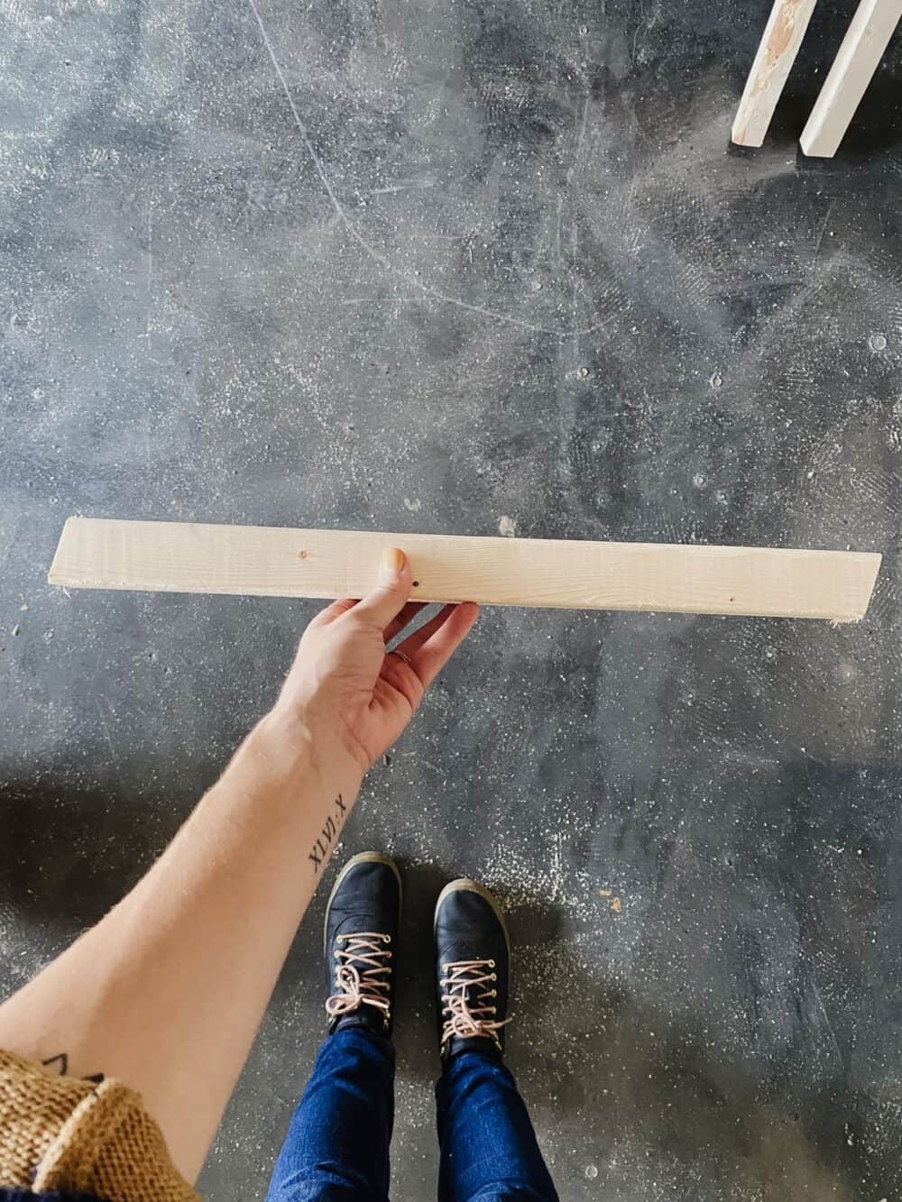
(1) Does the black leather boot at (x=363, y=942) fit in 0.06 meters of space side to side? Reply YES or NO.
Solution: NO
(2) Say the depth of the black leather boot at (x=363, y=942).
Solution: about 117.4 centimeters
